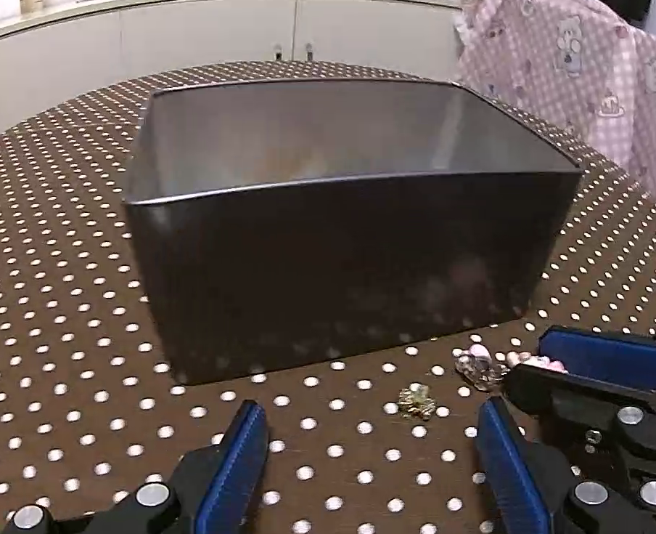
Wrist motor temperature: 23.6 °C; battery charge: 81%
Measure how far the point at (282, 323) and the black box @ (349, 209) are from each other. About 41 millimetres.
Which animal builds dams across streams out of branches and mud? The beaver
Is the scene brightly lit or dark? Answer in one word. Bright
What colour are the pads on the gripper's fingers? Dark blue
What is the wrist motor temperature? The wrist motor temperature is 23.6 °C.
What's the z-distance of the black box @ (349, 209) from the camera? About 112 millimetres from the camera.
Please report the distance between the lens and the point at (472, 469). The camera is 117 millimetres from the point at (472, 469).
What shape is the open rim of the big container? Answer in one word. Rectangular
